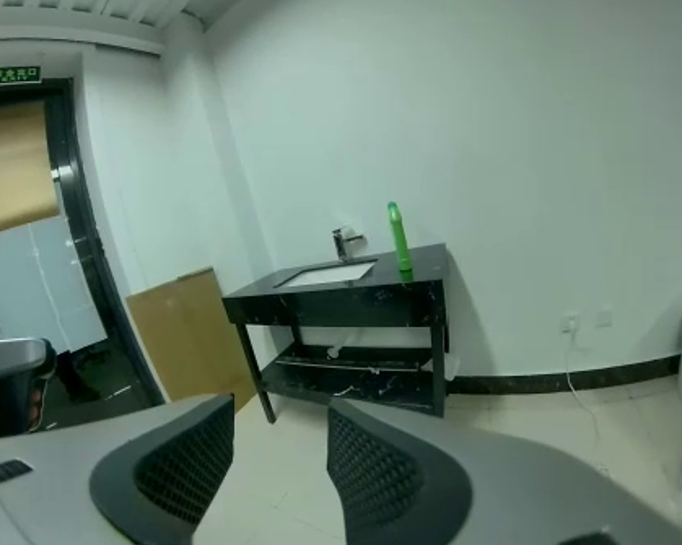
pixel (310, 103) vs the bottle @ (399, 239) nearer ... the bottle @ (399, 239)
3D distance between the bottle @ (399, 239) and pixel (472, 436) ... 0.770 m
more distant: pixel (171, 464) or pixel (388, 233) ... pixel (388, 233)
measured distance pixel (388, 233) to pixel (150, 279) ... 1.290 m
